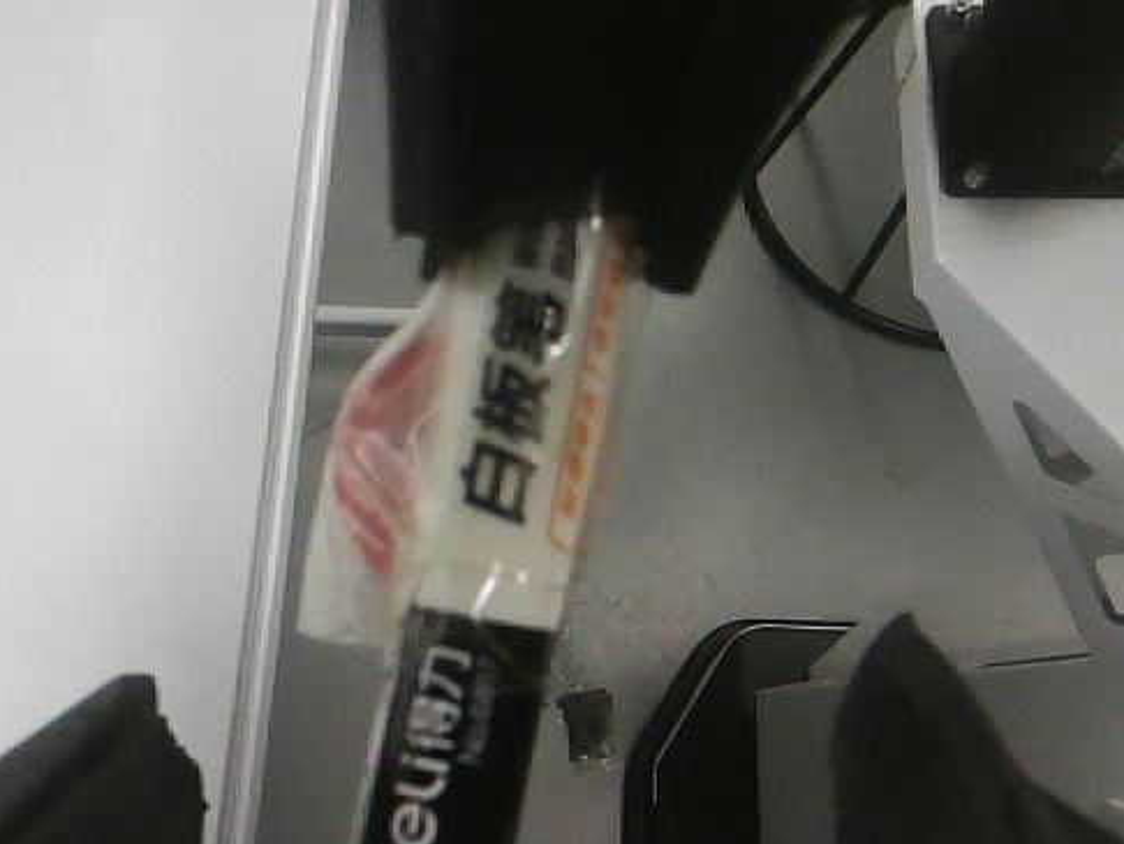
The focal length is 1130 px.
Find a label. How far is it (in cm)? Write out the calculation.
Location: (445, 808)
Endpoints: (378, 769), (521, 797)
Size in the image = √((521 - 378)² + (797 - 769)²) = 146 px
Actual size ≈ 1.3 cm
Distance = focal length · actual size / size in the image = 1130 · 1.3 / 146 = 10.1 cm
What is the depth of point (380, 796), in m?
0.099
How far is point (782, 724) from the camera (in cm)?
85.2
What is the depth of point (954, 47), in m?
0.407
